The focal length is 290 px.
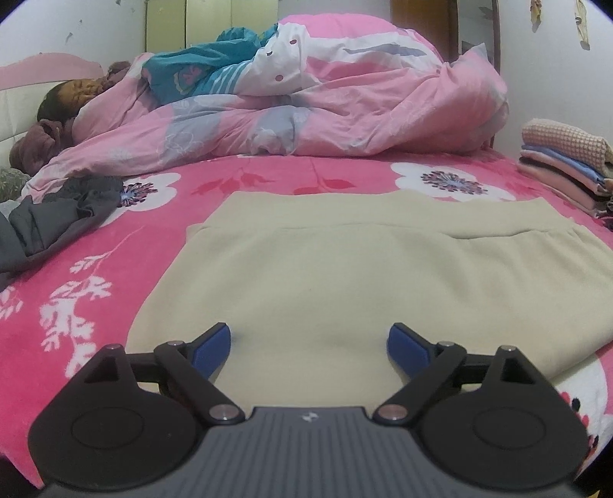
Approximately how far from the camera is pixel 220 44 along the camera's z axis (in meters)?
0.618

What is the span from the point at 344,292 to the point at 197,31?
7.374 ft

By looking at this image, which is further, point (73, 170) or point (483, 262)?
point (73, 170)

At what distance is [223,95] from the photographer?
0.662 meters

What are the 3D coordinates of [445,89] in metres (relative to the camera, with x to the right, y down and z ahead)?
(0.305, -0.390, 0.500)

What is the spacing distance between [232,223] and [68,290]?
0.169m

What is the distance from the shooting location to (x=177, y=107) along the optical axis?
2.057 ft

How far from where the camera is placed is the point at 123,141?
0.487 metres

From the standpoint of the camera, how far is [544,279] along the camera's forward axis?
0.610ft

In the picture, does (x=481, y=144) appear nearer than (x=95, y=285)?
No

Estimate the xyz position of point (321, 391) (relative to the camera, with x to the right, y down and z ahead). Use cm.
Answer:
(0.6, 6.0, 12.7)

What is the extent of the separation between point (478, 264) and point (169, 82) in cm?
85.6

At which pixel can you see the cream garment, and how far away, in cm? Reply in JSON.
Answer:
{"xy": [364, 275], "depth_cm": 18.6}

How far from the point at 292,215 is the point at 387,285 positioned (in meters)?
0.111

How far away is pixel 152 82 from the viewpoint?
2.020ft

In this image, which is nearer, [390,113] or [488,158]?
[390,113]

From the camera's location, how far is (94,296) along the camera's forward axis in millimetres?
190

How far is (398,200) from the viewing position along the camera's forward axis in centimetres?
27.3
